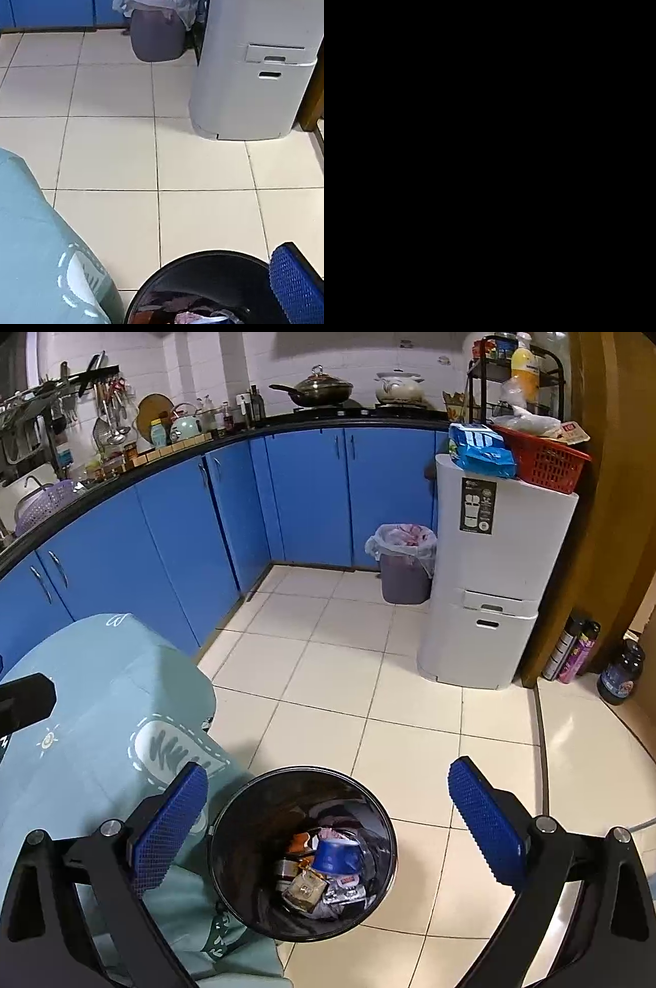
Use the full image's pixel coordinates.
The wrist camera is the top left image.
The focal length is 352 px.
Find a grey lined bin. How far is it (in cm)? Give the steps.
Position in the image: (159, 28)
Opposite edges: (129, 36), (185, 36)
Apparent size = 185 - 129 = 56 px
Real size ~ 21.8 cm
Distance from the camera = focal length * real size / apparent size = 352 * 21.8 / 56 = 137.0 cm
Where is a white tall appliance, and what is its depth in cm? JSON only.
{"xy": [276, 33], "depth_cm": 81.3}
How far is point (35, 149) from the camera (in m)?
1.113
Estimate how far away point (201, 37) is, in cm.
132.8
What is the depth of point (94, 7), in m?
1.435
